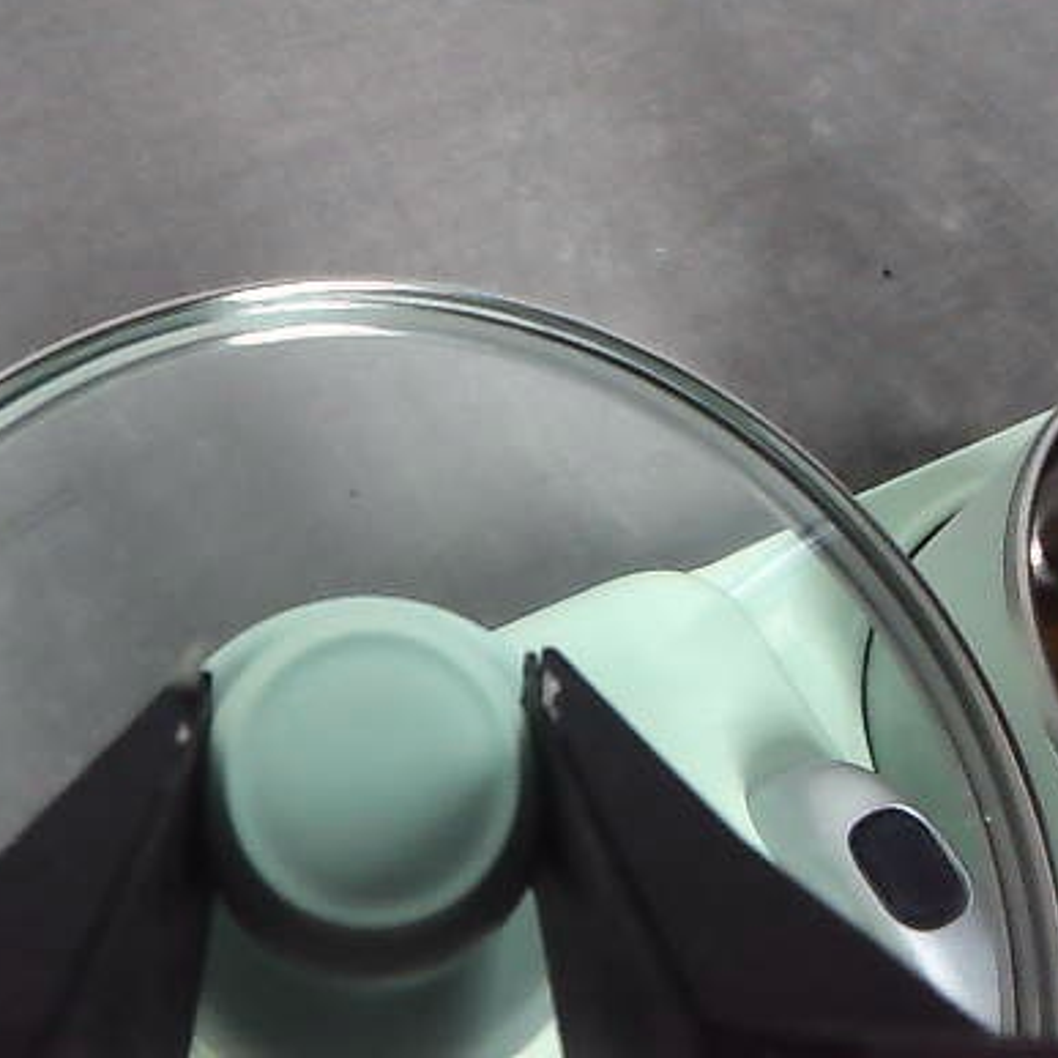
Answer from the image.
gripper opening for the mint-green knob = 26 mm.
the mint-green knob camera range = 105 mm.
